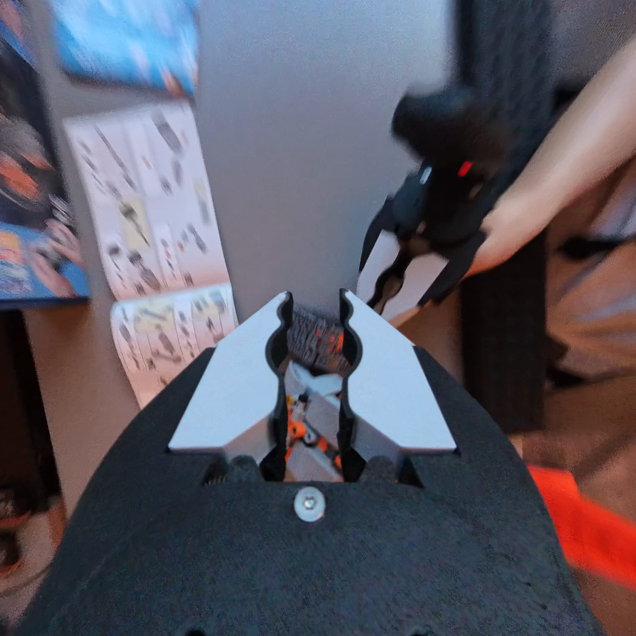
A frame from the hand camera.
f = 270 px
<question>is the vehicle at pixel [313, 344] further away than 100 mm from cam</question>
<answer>Yes</answer>
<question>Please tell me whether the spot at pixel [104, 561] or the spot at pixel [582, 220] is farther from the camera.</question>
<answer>The spot at pixel [582, 220]</answer>
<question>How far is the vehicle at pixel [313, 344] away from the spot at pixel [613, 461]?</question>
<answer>Roughly 1763 mm</answer>
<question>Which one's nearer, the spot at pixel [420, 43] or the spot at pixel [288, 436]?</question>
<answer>The spot at pixel [288, 436]</answer>
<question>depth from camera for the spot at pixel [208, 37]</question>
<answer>Roughly 269 mm</answer>
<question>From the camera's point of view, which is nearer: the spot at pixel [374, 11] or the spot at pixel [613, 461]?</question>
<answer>The spot at pixel [374, 11]</answer>
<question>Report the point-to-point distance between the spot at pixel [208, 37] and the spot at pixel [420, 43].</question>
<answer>Roughly 222 mm</answer>
